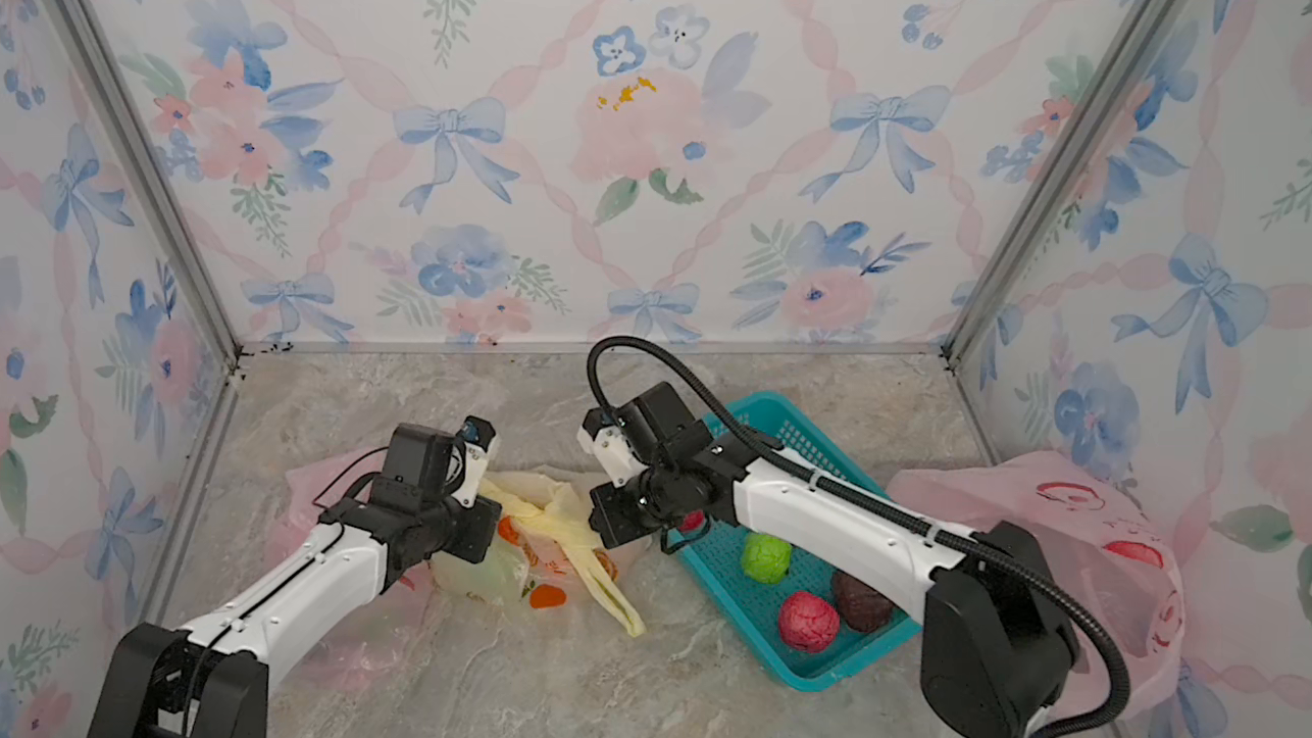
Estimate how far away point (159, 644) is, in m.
0.460
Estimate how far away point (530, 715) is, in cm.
87.3
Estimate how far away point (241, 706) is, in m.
0.438
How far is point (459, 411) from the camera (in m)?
1.155
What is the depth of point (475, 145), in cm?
100.9
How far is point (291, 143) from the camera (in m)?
1.002
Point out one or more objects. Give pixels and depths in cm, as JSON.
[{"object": "pink crinkled toy ball", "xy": [808, 621], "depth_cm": 87.6}]
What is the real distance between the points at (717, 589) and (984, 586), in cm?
38.6
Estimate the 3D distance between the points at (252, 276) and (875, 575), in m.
0.985
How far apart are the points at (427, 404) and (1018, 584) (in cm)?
85.1
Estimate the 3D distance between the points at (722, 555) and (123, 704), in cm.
72.4
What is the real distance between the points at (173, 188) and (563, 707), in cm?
85.7
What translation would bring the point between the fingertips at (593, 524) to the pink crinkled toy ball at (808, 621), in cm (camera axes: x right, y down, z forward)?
24.6, 10.8, -2.5
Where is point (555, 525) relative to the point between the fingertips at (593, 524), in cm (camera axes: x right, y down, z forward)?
-4.5, 0.0, -1.2
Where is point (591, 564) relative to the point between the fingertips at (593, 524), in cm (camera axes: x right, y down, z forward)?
-0.3, 4.7, -0.9
